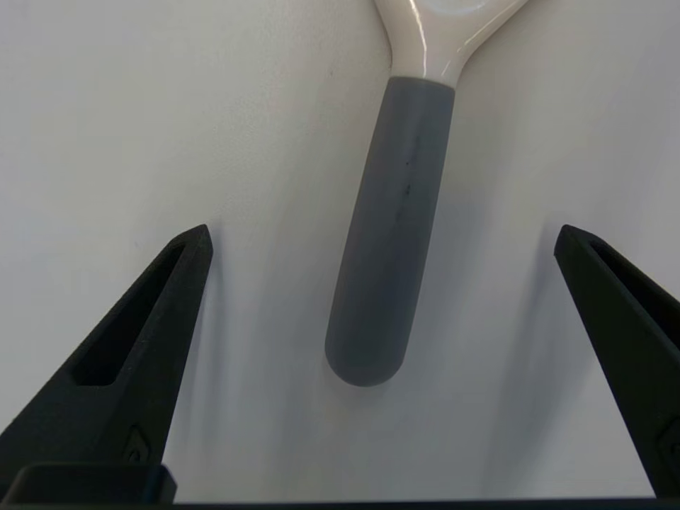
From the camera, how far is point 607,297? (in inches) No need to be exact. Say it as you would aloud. four inches
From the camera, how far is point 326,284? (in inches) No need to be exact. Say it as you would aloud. six inches
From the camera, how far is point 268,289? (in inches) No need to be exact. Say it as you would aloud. six inches
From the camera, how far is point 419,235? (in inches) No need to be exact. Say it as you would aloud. five inches
